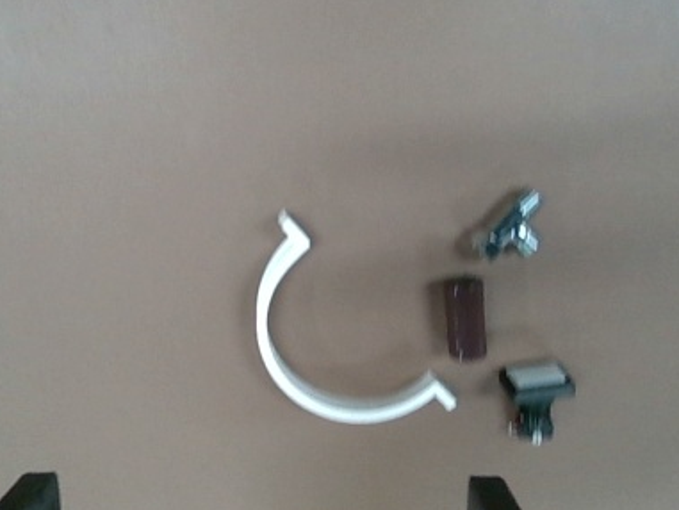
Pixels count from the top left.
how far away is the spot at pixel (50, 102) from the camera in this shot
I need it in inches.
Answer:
18.7 inches
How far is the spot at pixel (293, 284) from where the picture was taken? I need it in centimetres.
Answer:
52.7 centimetres
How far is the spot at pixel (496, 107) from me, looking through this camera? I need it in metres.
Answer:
0.512 metres
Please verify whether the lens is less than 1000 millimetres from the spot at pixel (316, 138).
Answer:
Yes
